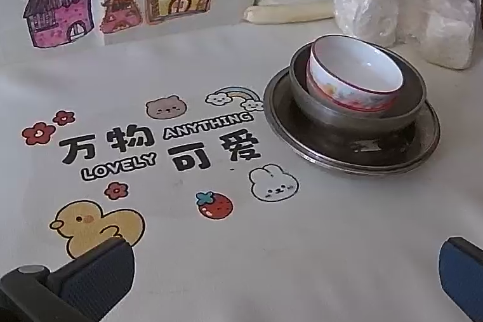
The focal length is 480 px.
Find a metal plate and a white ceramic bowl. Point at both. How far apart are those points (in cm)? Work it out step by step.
Metal plate: pixel (395, 152), depth ≈ 40.2 cm
White ceramic bowl: pixel (350, 72), depth ≈ 41.0 cm
Offset in the image plane ≈ 7.9 cm
Depth offset = 41.0 - 40.2 = 0.8 cm
Straight-line distance = sqrt(offset in the image plane^2 + depth offset^2) = sqrt(7.9^2 + 0.8^2) = 7.9 cm
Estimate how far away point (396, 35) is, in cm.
58.7
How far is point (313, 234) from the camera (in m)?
0.354
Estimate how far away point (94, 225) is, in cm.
33.0
